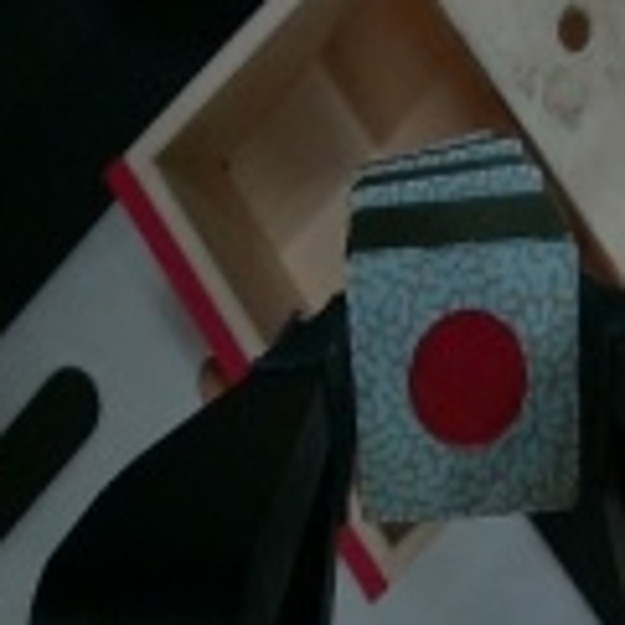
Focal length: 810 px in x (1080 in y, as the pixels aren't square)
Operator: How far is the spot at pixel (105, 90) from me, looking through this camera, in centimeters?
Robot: 32.5 centimeters
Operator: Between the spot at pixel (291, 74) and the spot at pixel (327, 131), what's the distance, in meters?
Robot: 0.026 meters
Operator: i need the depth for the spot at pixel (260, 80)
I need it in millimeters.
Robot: 258 millimeters
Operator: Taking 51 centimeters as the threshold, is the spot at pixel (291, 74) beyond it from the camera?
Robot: No
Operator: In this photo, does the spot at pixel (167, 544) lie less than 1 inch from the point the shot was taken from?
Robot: No
